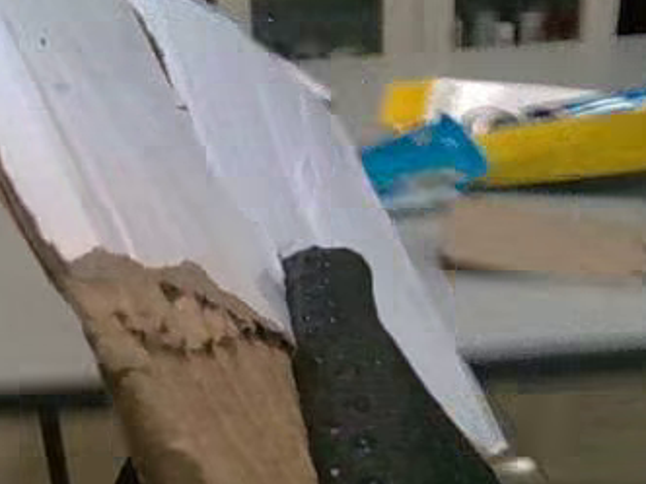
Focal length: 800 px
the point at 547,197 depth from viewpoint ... 17.2 inches.
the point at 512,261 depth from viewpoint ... 13.7 inches.
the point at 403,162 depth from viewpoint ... 17.0 inches.
